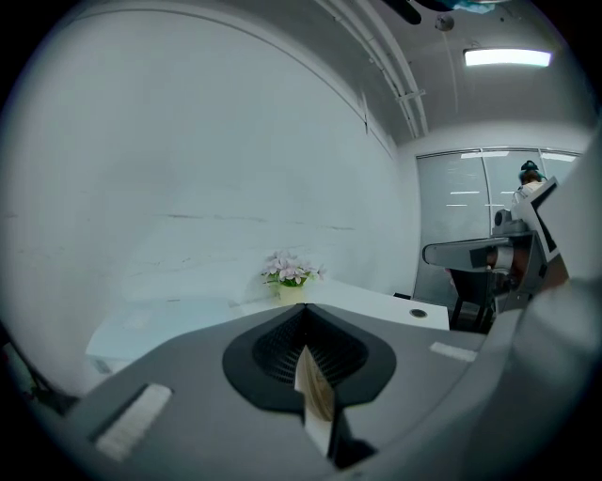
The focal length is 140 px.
Question: Who's closer to the camera, the point at <275, 294> or the point at <198, 178>?
Answer: Measured from the camera, the closer of the point at <275, 294> and the point at <198, 178> is the point at <198, 178>.

Question: depth from camera for the point at <387, 256>
Answer: Along the camera's viewing axis, the point at <387, 256> is 139.8 centimetres out.

Question: Need depth of the point at <229, 165> from the camera.
Answer: Relative to the camera, the point at <229, 165> sits at a depth of 41.6 centimetres.

